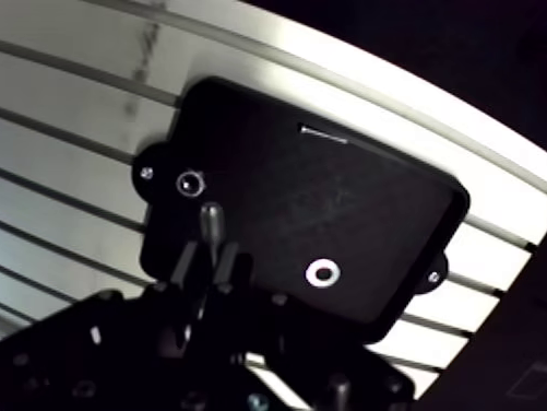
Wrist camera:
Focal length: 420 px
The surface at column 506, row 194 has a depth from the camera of 11.0 in.
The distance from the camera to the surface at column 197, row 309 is 5.8 in.
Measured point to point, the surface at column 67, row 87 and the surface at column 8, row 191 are 4.2 in apart.
